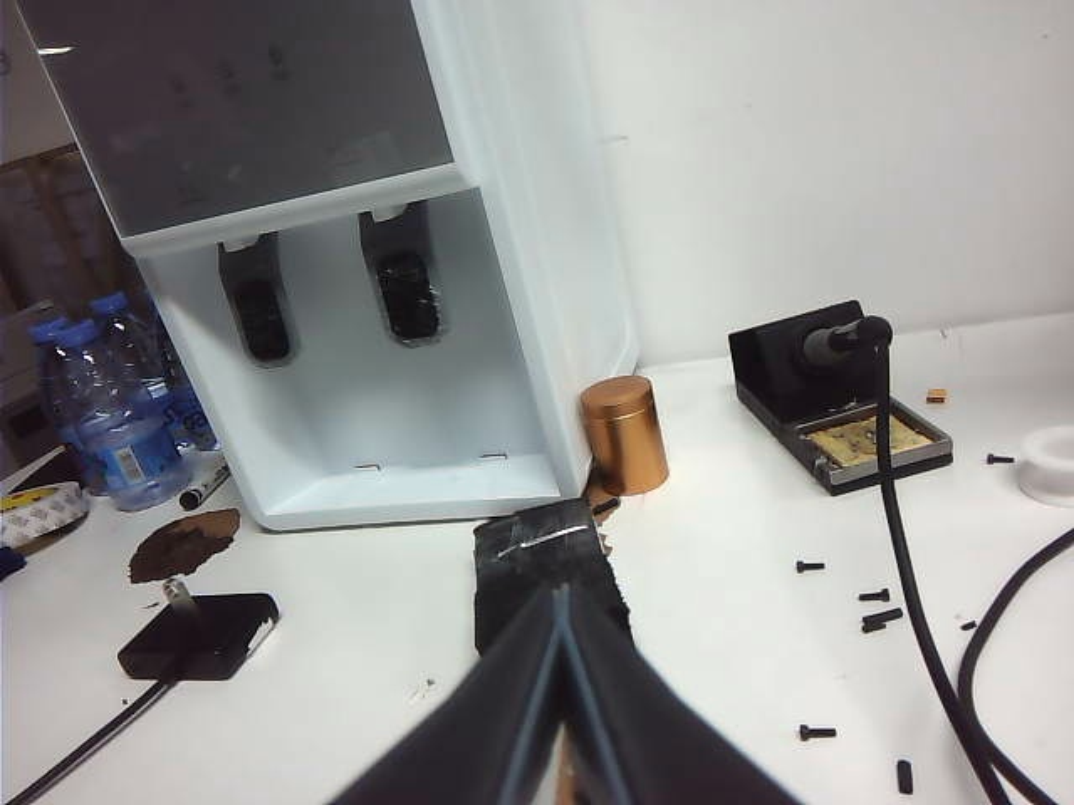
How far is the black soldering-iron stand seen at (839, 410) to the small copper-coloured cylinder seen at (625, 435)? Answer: Close to 141 mm.
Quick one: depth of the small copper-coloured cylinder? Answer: Estimated at 461 mm.
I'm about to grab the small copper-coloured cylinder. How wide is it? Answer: Looks like 44 mm.
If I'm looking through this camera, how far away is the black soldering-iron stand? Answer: 486 mm or so.
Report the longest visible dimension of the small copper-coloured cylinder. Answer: 75 mm end to end.
